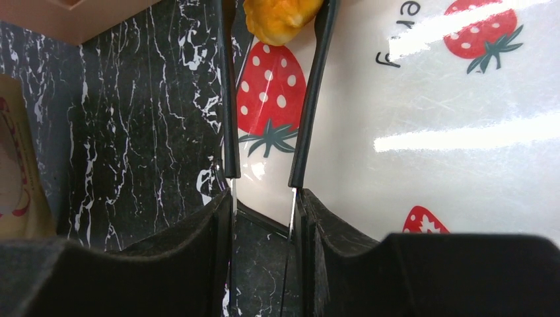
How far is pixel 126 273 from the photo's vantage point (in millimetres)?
46

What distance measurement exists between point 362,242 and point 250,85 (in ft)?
0.54

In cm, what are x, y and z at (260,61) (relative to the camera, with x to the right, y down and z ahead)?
(-1.5, -7.4, 21.2)

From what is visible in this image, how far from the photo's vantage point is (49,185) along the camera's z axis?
389 millimetres

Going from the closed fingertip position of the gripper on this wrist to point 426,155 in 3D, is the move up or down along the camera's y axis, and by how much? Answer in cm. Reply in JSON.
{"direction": "up", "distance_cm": 2.1}

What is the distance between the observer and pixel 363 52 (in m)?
0.18

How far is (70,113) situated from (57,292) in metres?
0.43

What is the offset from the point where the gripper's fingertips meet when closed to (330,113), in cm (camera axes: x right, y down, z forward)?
(4.1, -4.9, 4.1)

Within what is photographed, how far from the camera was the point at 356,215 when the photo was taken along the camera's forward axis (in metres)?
0.18

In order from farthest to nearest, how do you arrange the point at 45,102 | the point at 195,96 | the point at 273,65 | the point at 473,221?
the point at 45,102 > the point at 195,96 > the point at 273,65 > the point at 473,221

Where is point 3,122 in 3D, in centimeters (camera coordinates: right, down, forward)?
(-29.5, -4.2, 30.2)

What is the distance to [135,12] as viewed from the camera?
305 millimetres

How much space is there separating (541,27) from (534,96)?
0.112 feet

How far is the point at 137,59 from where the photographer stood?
0.30 meters

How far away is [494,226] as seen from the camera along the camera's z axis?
14.4 cm

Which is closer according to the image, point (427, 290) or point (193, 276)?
point (427, 290)

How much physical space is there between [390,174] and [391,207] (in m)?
0.02

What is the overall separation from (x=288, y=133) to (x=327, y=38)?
0.08m

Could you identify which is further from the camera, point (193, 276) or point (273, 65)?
point (273, 65)

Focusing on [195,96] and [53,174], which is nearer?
[195,96]

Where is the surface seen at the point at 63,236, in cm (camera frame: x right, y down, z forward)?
(-27.7, 9.6, 36.2)

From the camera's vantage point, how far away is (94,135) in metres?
0.34

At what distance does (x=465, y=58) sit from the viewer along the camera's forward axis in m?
0.15

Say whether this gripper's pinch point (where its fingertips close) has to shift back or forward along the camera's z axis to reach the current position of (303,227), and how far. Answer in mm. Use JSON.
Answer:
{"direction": "back", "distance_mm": 41}

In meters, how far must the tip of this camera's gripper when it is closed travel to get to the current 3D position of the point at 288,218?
0.06

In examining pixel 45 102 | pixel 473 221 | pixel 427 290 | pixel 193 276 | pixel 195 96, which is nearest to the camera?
pixel 427 290

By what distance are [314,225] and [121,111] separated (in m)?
0.30
